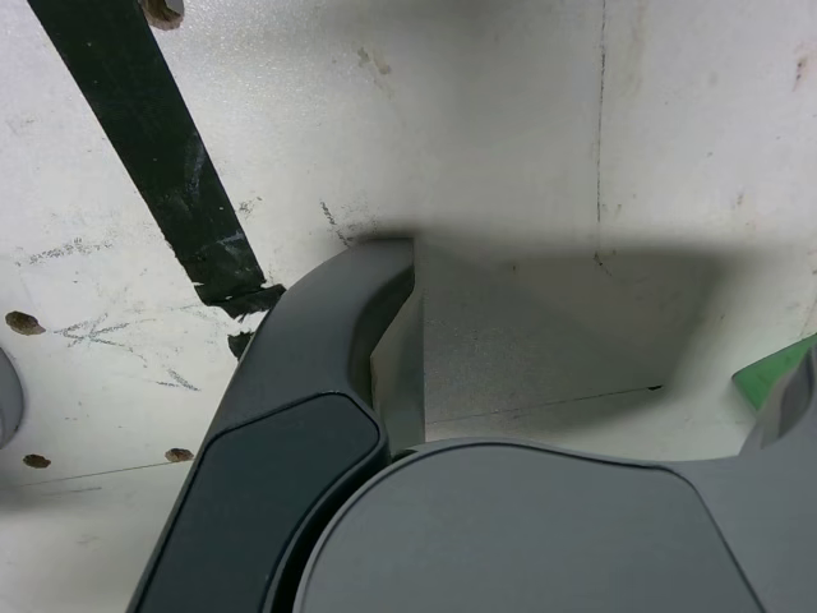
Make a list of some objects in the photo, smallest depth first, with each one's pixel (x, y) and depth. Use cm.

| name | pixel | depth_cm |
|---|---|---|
| black tape strip | [109, 47] | 9.7 |
| green block | [756, 381] | 16.1 |

